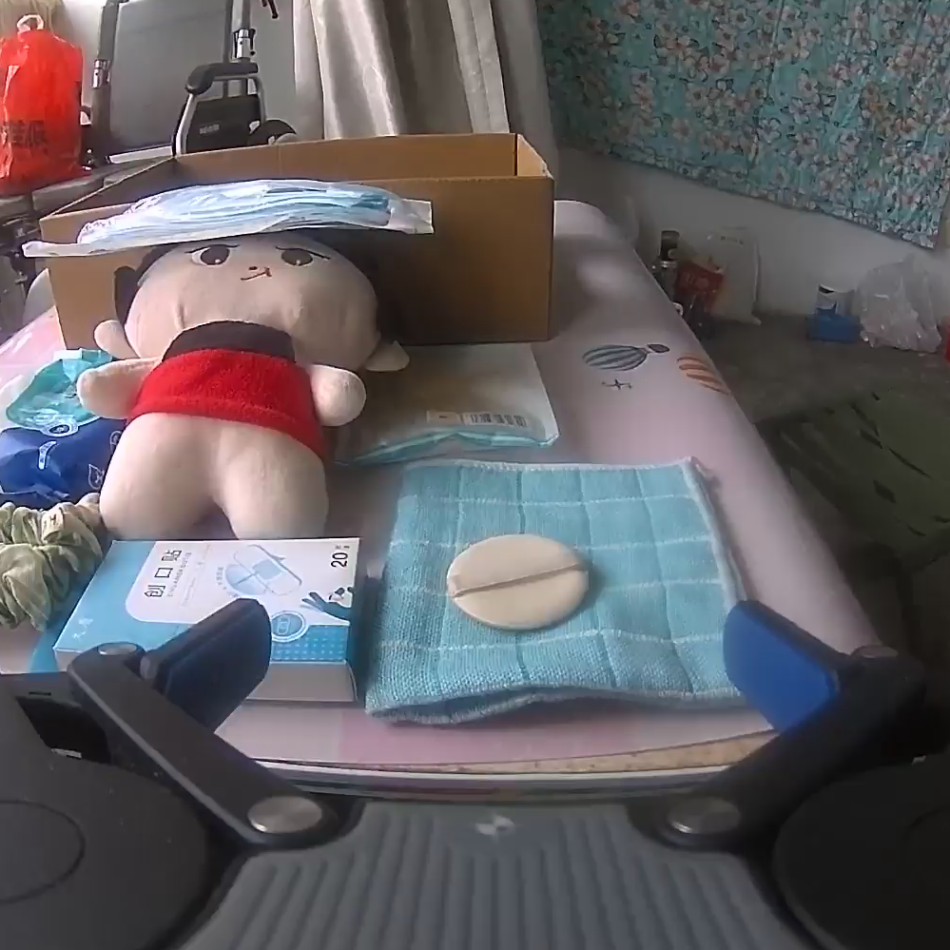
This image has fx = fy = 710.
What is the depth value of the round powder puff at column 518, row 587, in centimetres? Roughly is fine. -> 25
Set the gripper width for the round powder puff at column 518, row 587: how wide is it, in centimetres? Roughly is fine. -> 5
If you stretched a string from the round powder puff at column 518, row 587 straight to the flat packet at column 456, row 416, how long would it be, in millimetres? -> 131
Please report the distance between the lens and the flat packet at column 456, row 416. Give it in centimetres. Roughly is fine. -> 36
